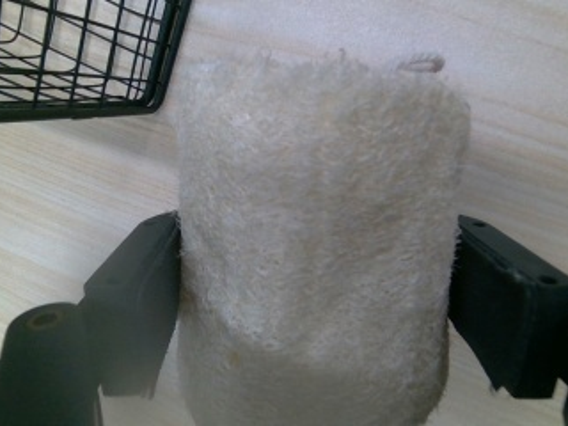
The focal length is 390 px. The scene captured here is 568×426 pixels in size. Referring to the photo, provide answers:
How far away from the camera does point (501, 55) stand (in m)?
0.12

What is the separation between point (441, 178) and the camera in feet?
0.23

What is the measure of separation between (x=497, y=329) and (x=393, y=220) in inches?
1.23

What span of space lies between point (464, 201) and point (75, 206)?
0.493ft

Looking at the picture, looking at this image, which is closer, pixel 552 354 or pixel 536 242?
pixel 552 354

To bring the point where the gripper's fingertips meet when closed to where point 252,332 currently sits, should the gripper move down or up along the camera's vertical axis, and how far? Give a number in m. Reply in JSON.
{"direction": "down", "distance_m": 0.017}

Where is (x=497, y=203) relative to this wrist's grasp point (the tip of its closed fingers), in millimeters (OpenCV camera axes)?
(66, -10, 18)

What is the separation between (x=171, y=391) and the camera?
0.17 meters

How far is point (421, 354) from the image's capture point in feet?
0.25

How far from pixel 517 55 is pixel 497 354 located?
9.1 centimetres

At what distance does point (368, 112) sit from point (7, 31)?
0.498 ft

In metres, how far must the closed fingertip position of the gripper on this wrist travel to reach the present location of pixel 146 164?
0.07

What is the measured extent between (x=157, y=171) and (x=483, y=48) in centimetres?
11.9

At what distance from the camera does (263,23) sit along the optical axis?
127mm

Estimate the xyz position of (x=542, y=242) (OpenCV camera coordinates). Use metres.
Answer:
(0.087, 0.010, 0.131)

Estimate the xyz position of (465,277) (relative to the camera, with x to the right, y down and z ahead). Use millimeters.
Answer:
(39, 14, 85)

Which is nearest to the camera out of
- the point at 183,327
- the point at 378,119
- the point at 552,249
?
the point at 378,119

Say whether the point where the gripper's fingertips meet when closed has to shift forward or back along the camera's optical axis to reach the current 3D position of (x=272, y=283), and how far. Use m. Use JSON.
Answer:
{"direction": "back", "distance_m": 0.041}

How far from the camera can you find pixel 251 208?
69 millimetres

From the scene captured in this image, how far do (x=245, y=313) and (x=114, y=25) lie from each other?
0.386 ft

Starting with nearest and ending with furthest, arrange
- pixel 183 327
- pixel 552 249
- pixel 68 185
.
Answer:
pixel 183 327 → pixel 552 249 → pixel 68 185

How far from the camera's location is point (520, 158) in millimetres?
126

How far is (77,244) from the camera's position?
163 mm

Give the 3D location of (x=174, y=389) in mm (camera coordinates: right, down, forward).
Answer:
(-50, 81, 174)

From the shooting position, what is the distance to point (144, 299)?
6.9 cm

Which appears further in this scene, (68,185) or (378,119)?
(68,185)

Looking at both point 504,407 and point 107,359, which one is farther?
point 504,407
